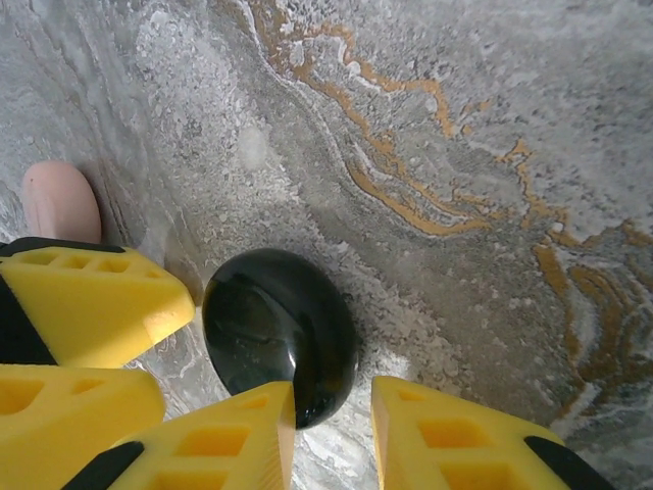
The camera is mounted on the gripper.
Say which is more distant from the camera: pixel (531, 179) or pixel (155, 274).
Pixel (155, 274), I'd say.
Okay, pixel (537, 284) versus pixel (129, 51): which one's closer to the camera?
Pixel (537, 284) is nearer.
Please tell me the depth of pixel (249, 377) as seen from the camera.
Estimated at 10.5 centimetres.
Based on this photo, what's the distance between pixel (595, 354) and pixel (537, 284)?
Approximately 1.6 centimetres.
Camera-to-pixel (595, 354) range?
I'd estimate 7.2 centimetres.
